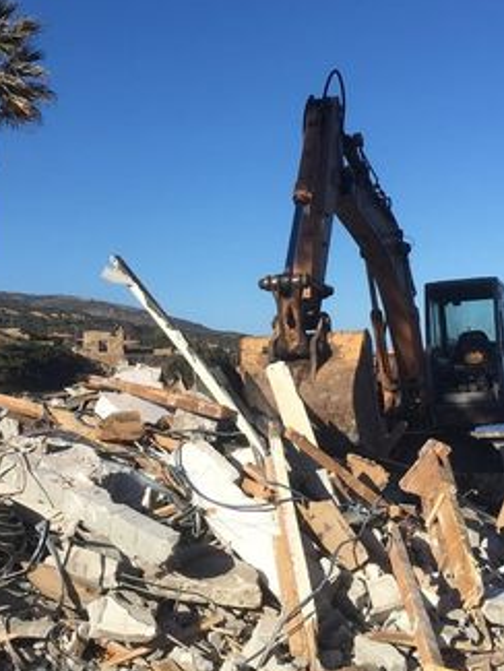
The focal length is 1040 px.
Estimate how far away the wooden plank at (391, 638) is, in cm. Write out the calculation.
Edges: (363, 634), (414, 639)
Real size ~ 37.6 cm
Apparent size = sqrt((414 - 363)**2 + (639 - 634)**2) = 51 px
Distance from the camera = focal length * real size / apparent size = 1040 * 37.6 / 51 = 766.7 cm
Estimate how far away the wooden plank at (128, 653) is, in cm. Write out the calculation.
Edges: (103, 645), (152, 651)
Real size ~ 35.1 cm
Apparent size = sqrt((152 - 103)**2 + (651 - 645)**2) = 49 px
Distance from the camera = focal length * real size / apparent size = 1040 * 35.1 / 49 = 745.0 cm
